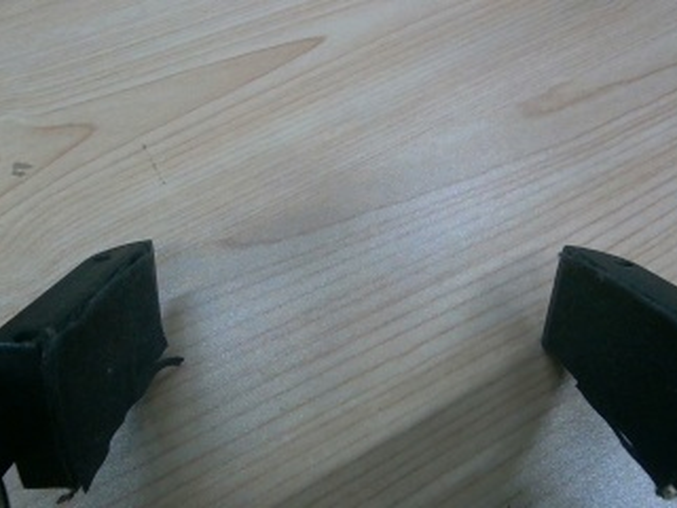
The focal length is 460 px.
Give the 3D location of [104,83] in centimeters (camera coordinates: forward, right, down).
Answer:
(27.6, -14.6, -10.6)

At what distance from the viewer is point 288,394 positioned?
144 millimetres

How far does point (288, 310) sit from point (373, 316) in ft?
0.102

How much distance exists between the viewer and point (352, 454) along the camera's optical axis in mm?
126

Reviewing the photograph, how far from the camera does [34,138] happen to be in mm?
244

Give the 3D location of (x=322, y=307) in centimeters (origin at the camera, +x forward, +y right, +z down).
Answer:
(16.4, -0.6, 1.9)

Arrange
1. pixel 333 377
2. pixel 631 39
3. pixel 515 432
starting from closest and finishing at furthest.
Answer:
pixel 515 432 → pixel 333 377 → pixel 631 39

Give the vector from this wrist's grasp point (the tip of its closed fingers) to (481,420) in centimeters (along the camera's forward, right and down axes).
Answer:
(1.2, 3.6, 3.7)

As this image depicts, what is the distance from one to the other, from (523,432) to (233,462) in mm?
81

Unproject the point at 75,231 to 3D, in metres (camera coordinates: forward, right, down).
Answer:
(0.208, -0.124, -0.010)

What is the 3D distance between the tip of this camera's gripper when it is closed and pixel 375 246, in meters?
0.067

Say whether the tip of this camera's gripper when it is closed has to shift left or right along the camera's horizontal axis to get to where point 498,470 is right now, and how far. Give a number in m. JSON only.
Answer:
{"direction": "right", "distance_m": 0.037}

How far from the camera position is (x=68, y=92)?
27.0 cm

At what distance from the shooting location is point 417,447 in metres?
0.124

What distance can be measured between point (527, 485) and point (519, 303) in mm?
56

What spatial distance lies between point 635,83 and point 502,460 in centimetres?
19.2

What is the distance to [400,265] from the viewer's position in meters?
0.171

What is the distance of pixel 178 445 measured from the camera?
0.139 m

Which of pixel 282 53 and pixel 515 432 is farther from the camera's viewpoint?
pixel 282 53

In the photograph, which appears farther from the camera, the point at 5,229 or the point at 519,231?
the point at 5,229

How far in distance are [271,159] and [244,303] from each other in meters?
0.082

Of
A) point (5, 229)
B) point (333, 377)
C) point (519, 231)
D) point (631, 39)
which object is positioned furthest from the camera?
point (631, 39)

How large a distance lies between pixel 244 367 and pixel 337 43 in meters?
0.206

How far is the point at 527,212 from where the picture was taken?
0.585 feet

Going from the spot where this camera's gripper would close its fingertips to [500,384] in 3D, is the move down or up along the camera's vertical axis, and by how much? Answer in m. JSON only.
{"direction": "down", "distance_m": 0.029}

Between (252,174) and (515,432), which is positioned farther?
(252,174)

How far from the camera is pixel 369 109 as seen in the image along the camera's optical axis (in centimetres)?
23.6
